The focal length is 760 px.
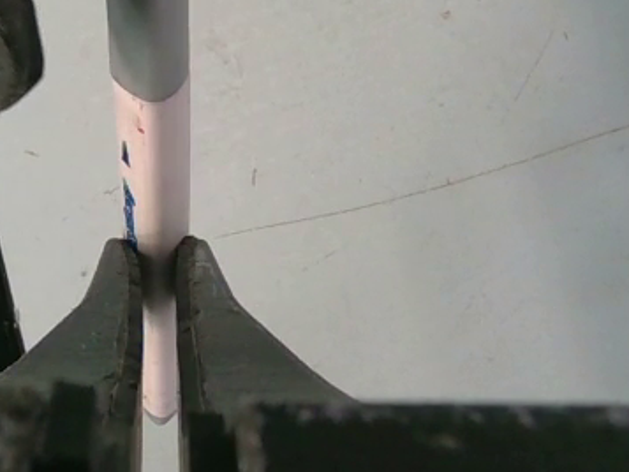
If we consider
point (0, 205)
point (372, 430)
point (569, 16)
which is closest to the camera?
point (372, 430)

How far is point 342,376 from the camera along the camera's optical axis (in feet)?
0.92

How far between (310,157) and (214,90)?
4.4cm

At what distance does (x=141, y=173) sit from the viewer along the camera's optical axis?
12.4 cm

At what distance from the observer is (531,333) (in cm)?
26.6

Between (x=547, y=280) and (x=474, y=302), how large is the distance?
0.02 meters

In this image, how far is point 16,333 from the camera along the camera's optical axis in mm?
307

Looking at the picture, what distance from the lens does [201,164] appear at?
283 mm

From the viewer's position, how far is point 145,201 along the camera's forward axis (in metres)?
0.13

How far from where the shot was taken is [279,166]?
0.28 m

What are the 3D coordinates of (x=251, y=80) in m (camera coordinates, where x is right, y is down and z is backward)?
(-0.024, -0.057, -0.276)

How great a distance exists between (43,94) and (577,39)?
0.20m

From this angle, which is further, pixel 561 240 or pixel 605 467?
pixel 561 240

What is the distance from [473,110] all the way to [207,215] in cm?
10.0

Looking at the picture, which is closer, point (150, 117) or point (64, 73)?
point (150, 117)

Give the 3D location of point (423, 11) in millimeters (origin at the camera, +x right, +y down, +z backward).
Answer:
(36, -76, -263)

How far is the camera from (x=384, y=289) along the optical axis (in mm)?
274

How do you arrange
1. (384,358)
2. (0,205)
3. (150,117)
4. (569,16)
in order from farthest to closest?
1. (0,205)
2. (384,358)
3. (569,16)
4. (150,117)

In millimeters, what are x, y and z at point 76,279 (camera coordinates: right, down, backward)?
(-96, 18, -297)

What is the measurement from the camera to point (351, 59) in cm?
26.9

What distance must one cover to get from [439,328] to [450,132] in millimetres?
66

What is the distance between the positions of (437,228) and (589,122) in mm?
57
